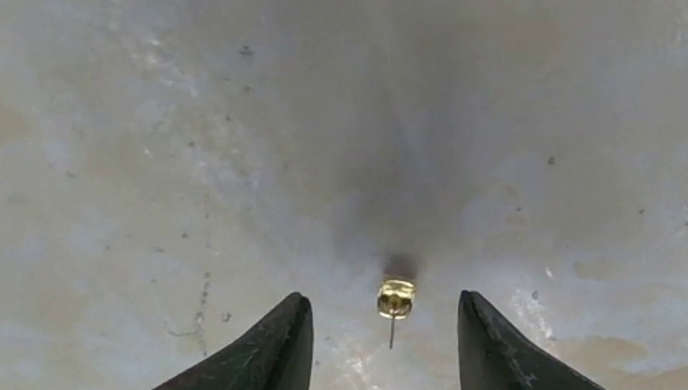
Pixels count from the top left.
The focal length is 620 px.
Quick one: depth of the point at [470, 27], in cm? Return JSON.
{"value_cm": 13}
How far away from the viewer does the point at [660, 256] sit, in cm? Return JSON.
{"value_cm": 15}
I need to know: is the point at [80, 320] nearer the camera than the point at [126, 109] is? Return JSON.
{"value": false}
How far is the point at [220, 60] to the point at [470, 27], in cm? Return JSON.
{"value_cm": 5}
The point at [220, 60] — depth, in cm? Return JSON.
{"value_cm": 14}
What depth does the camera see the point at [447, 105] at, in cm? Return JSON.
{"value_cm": 14}
